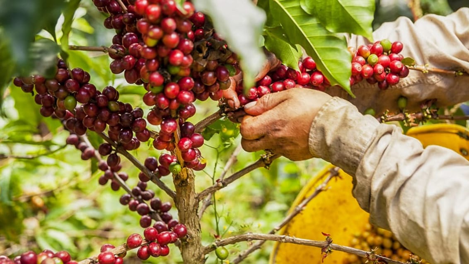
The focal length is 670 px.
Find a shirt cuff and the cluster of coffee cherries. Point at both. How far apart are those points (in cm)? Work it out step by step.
Shirt cuff: at (341, 134), depth ≈ 74.1 cm
Cluster of coffee cherries: at (90, 107), depth ≈ 71.8 cm
Difference across the image ≈ 27.6 cm
Depth difference = 74.1 − 71.8 = 2.3 cm
Straight-line distance = √(difference across the image² + depth difference²) = √(27.6² + 2.3²) = 27.7 cm
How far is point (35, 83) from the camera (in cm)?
70.3
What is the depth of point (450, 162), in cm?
73.6
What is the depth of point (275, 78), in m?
0.805
